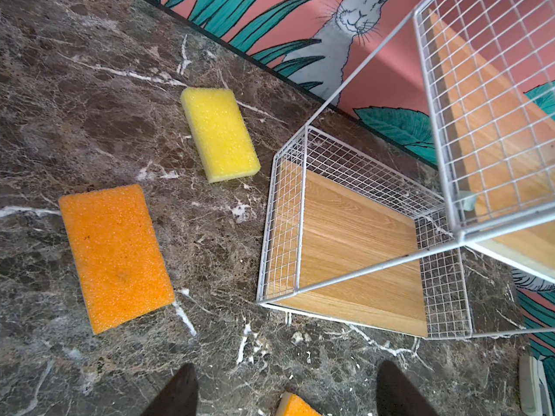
* **the orange sponge @ (120, 266) distance (gripper tips):** 22.5 cm
* **tip-to-yellow sponge @ (210, 107) offset:** 9.5 cm to the left, 3.0 cm up and 32.6 cm forward
